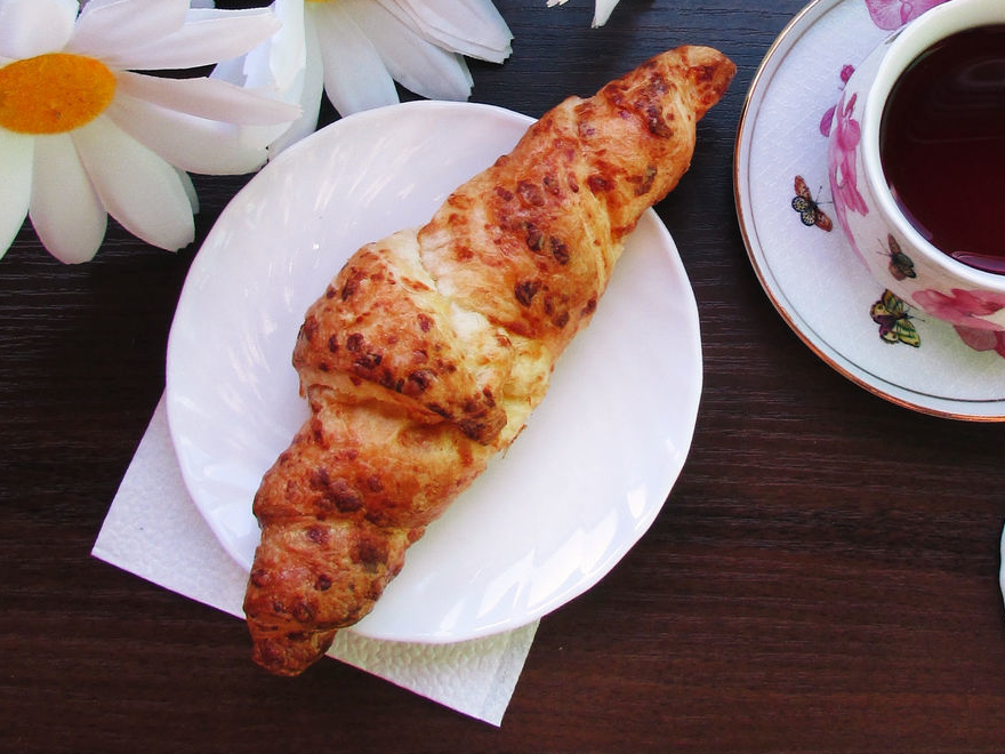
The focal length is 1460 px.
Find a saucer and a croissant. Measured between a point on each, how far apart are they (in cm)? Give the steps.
Saucer: at (843, 281), depth: about 42.4 cm
Croissant: at (456, 345), depth: about 38.2 cm
Difference in the image plane: about 10.9 cm
Depth difference = 42.4 - 38.2 = 4.2 cm
Total distance = sqrt(difference in the image plane^2 + depth difference^2) = sqrt(10.9^2 + 4.2^2) = 11.7 cm
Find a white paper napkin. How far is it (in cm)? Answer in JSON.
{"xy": [216, 579], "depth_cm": 43.2}
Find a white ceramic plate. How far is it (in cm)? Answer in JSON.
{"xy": [541, 471], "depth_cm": 42.5}
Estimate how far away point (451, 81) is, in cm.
43.2
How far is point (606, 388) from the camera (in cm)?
42.7
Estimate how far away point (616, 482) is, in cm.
42.1
